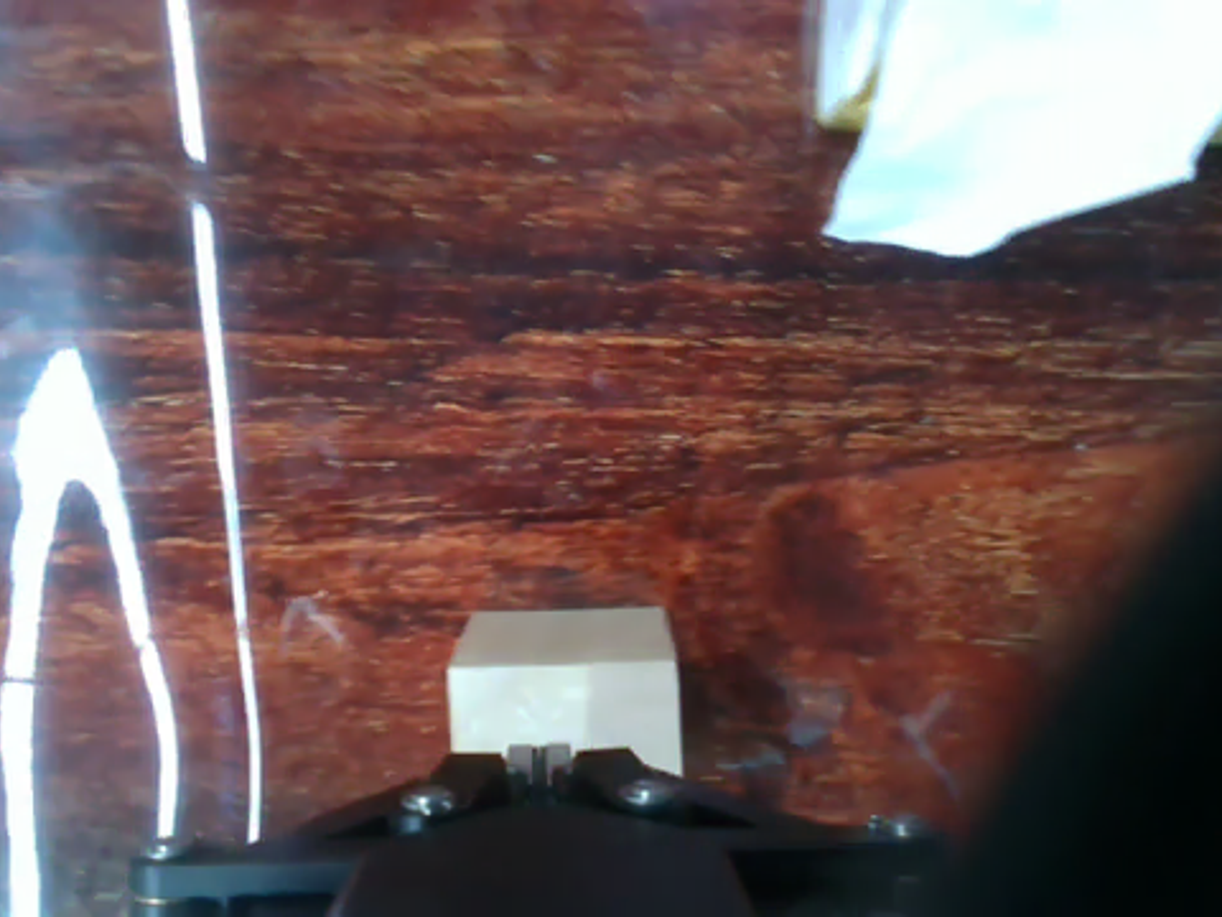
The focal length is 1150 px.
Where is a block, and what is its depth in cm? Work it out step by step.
Position in the image: (561, 676)
Edges: (449, 691), (678, 691)
Apparent span = 678 - 449 = 229 px
Actual span ≈ 5.7 cm
Depth = focal length × actual span / apparent span = 1150 × 5.7 / 229 = 28.6 cm
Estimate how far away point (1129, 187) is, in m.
0.26
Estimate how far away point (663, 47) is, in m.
0.33
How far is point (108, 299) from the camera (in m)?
0.34
